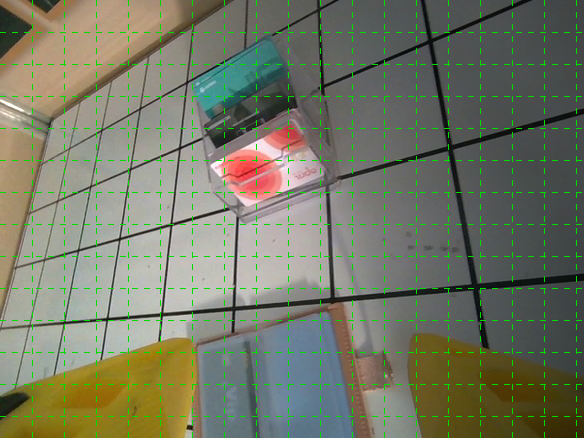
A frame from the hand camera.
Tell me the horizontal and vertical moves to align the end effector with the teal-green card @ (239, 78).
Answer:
Left by 48 mm, up by 46 mm.
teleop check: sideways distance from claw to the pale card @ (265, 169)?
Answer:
Left by 25 mm.
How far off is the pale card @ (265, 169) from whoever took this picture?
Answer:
About 305 mm.
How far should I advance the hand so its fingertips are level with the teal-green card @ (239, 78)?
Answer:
About 268 mm.
